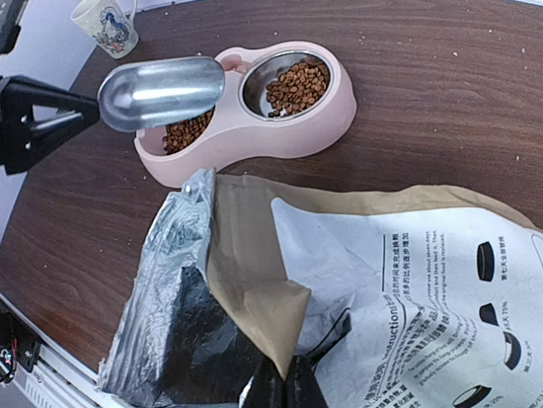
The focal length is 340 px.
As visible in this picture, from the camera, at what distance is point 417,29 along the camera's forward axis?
1.364 ft

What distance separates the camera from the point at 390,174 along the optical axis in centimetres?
35.6

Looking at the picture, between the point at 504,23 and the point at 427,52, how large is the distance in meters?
0.159

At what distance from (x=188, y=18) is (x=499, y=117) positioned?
588mm

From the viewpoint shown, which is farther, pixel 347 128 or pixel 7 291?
pixel 7 291

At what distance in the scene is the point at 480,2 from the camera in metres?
0.400

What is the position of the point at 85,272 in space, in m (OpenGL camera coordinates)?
(-0.278, -0.104, -0.442)

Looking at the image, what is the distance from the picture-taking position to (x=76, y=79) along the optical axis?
0.655m

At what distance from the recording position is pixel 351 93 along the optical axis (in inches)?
15.29

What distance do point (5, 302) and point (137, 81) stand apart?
549 mm

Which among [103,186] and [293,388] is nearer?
[293,388]

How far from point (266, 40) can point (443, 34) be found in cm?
27.8

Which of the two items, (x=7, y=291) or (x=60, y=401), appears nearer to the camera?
(x=60, y=401)

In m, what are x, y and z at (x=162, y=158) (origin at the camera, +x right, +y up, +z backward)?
(-0.135, 0.055, -0.399)

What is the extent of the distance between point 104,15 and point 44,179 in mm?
339

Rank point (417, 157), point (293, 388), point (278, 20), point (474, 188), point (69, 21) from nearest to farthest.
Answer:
point (293, 388) < point (474, 188) < point (417, 157) < point (278, 20) < point (69, 21)

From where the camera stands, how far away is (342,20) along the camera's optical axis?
46.5 cm

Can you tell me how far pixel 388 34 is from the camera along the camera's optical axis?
42.7 cm

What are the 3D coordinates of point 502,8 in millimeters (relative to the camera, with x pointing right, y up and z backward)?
(372, 311, -384)

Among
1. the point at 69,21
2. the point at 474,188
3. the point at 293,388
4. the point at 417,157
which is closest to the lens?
the point at 293,388

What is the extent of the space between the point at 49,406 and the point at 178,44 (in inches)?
26.19

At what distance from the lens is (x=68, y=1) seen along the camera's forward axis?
0.622 meters

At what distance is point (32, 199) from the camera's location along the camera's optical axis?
21.77 inches
